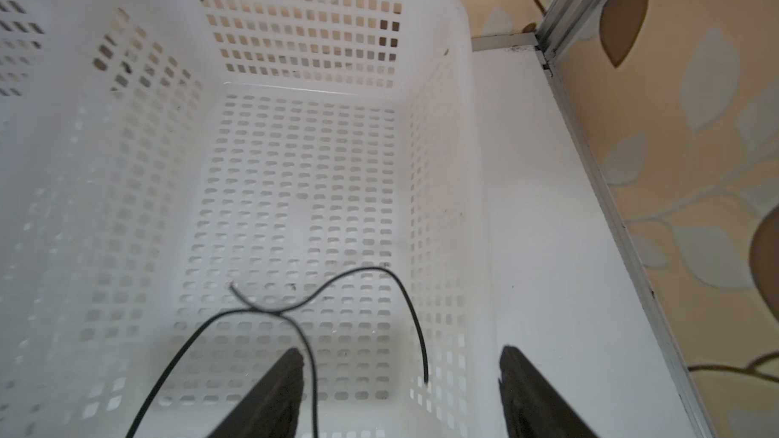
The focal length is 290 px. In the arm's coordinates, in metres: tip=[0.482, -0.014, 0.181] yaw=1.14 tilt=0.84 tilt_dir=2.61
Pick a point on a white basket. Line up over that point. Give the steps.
White basket: at (248, 136)
Going straight down, the gripper lands at: (378, 337)
Offset right in the image ≈ -0.127 m
Offset up in the image ≈ 0.166 m
Image right, in the arm's axes = (cos(yaw), sin(yaw)) = (cos(1.14), sin(1.14)) = (0.418, 0.909)
Image up, in the arm's axes = (-sin(yaw), cos(yaw)) = (-0.909, 0.418)
Move = offset right × image right + offset up × image up = -0.127 × (0.418, 0.909) + 0.166 × (-0.909, 0.418) = (-0.204, -0.046) m
Goal = tip + move = (0.482, -0.014) + (-0.204, -0.046) = (0.278, -0.060) m
Distance to move = √((-0.204)² + (-0.046)²) = 0.209 m
Lined up already (within 0.02 m)? 0.209 ≥ 0.02, so no
